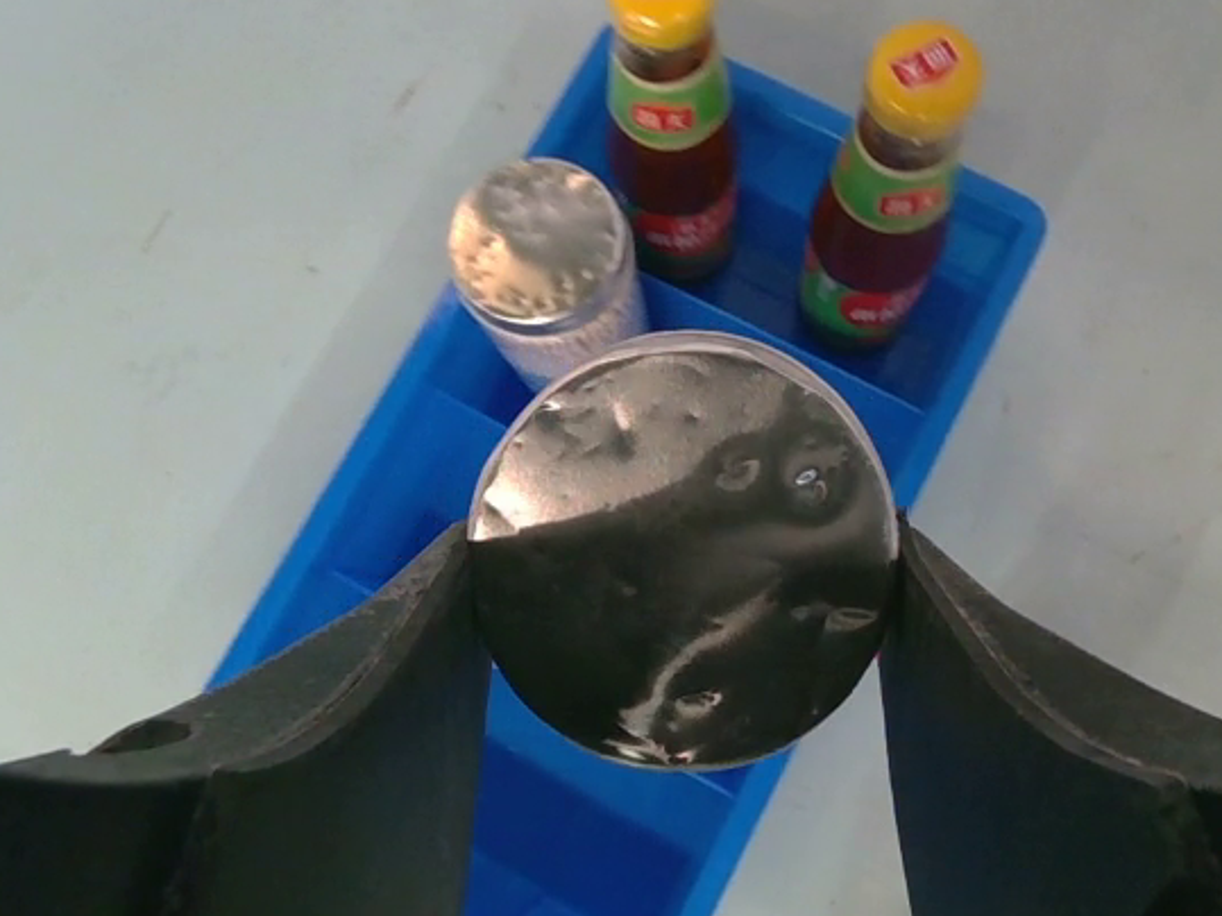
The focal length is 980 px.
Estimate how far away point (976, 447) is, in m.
0.449
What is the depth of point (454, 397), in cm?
40.7
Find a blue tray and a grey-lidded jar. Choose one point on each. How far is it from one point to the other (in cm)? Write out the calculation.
Blue tray: at (608, 842), depth ≈ 41.4 cm
Grey-lidded jar: at (540, 230), depth ≈ 30.9 cm
Gap across the image ≈ 23.8 cm
Depth gap = 41.4 − 30.9 = 10.5 cm
Total distance = √(gap across the image² + depth gap²) = √(23.8² + 10.5²) = 26.0 cm
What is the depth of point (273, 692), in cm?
8.3
